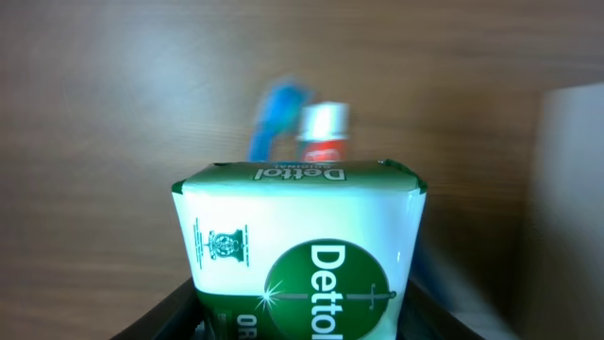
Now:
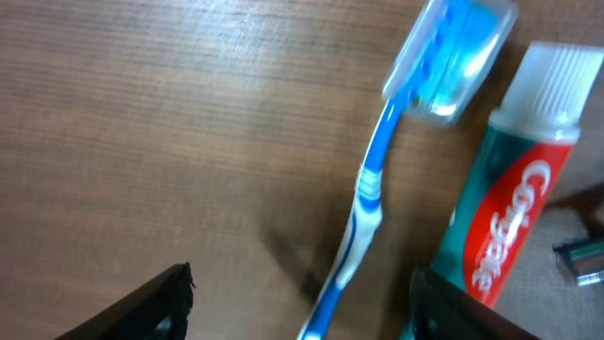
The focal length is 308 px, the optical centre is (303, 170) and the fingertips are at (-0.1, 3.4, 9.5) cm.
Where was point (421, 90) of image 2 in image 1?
[271, 123]
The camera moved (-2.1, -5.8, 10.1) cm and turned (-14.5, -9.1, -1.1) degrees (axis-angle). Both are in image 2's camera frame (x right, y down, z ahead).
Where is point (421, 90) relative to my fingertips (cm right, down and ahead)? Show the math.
Same point in image 1: (271, 123)
Lens distortion: small
With the camera's turn undone = (271, 123) rotated by (14.5, 9.1, 1.1) degrees = (322, 38)
Disparity in x = 322 − 421 = -99 px
Pixels from centre = 322 − 303 = 19 px
Depth = (focal length × move right − pixels from centre × move ahead) / disparity = (308 × (-2.1) − 19 × 10.1) / (-99) = (-646.8 − 191.9) / (-99) = -838.7 / (-99) = 8.5 cm
Right of the camera = (x − centre x) × depth / focal length = (421 − 303) × 8.5 / 308 = 3.3 cm
Down from the camera = (y − centre y) × depth / focal length = (90 − 170) × 8.5 / 308 = -2.2 cm
Offset = (right, down, depth) − fingertips = (3.3, -2.2, 8.5) − (-0.1, 3.4, 9.5) = (3.4, -5.6, -1.0) cm
Between the fingers? no
